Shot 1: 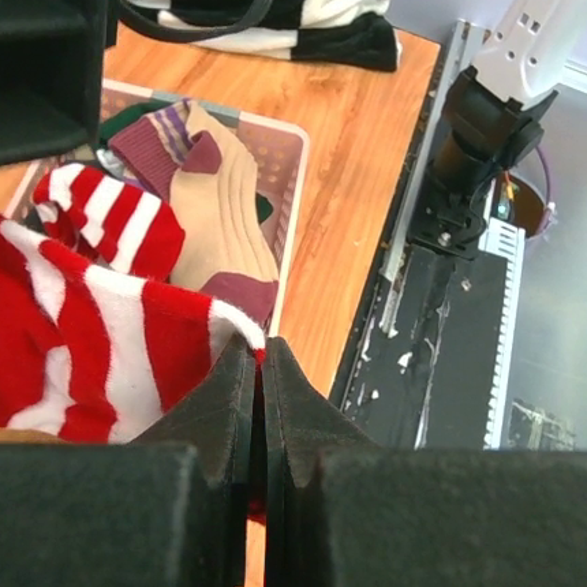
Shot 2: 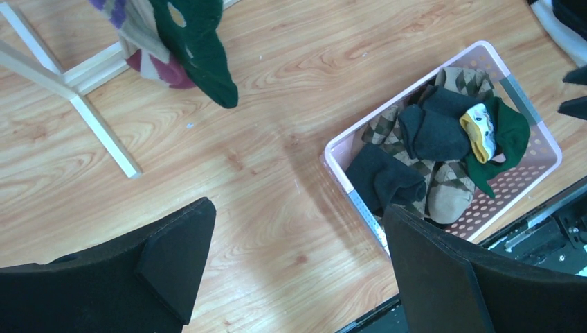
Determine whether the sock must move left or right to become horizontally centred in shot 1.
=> right
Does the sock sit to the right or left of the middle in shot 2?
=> right
